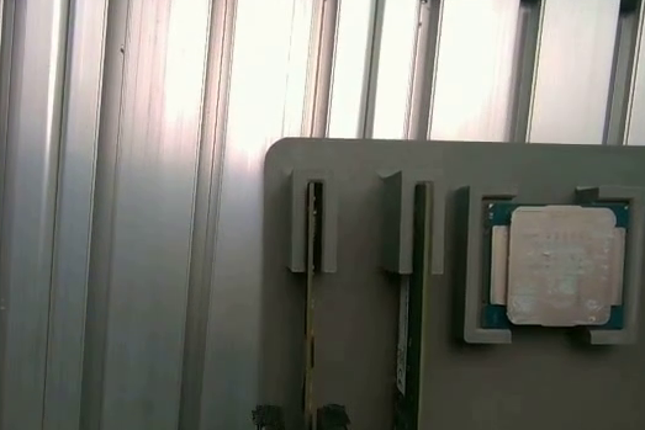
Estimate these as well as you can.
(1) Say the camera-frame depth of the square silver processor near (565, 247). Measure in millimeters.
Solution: 172 millimeters.
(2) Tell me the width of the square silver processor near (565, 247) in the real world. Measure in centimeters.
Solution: 4.3 centimeters.
